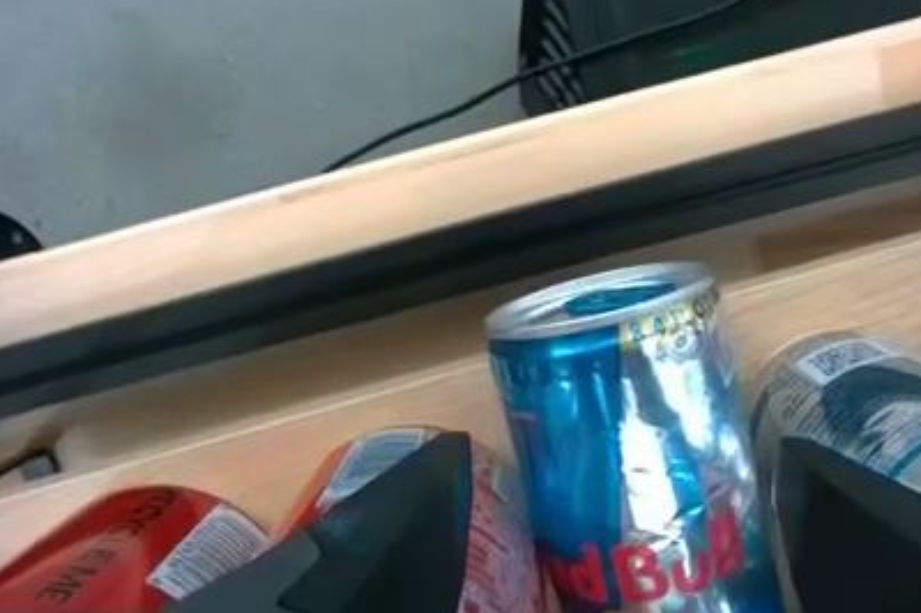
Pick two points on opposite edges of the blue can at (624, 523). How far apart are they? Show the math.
Actual size: about 4.9 cm
Edges: (537, 543), (758, 495)
Apparent size = sqrt((758 - 537)^2 + (543 - 495)^2) = 226 px
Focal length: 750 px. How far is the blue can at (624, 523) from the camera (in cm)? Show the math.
Depth = focal length * actual size / apparent size = 750 * 4.9 / 226 = 16.3 cm
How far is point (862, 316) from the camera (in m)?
0.197
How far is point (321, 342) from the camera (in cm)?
22.7
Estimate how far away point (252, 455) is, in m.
0.197
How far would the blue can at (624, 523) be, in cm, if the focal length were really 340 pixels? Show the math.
Depth = focal length * actual size / apparent size = 340 * 4.9 / 226 = 7.4 cm
